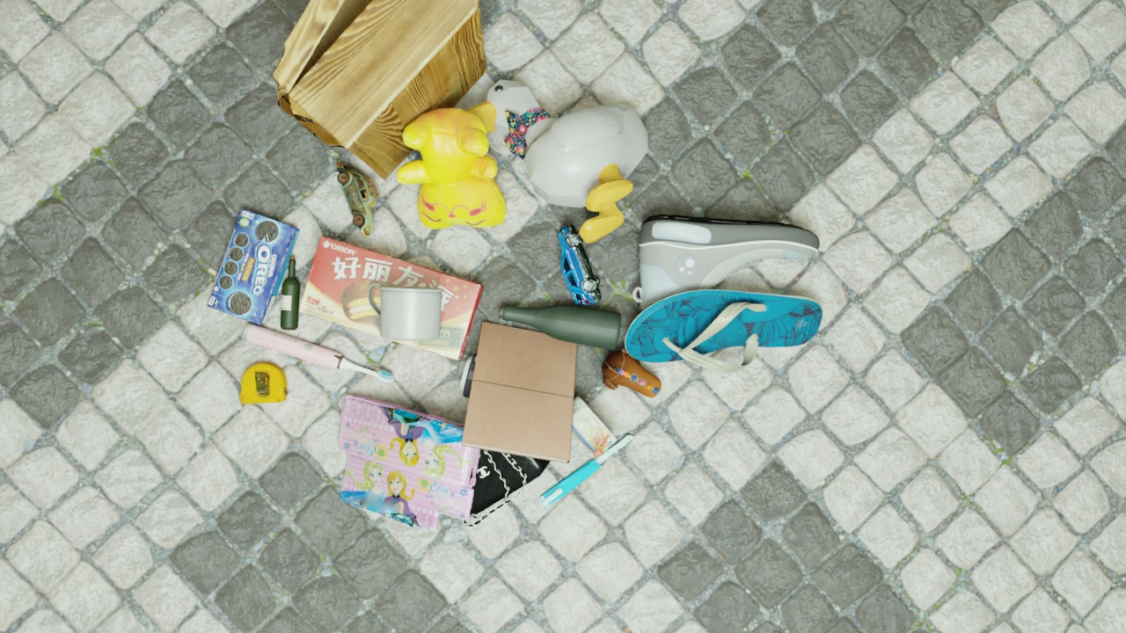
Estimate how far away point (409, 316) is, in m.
1.048
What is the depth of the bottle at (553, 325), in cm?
115.8
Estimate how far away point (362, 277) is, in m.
1.118
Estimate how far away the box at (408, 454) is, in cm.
111.5
